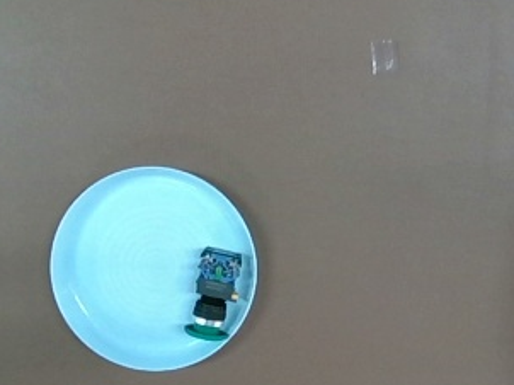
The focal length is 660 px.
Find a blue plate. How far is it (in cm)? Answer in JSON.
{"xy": [118, 278], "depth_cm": 59.7}
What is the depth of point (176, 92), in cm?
58.5
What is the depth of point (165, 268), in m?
0.60
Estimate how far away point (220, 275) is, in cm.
57.4
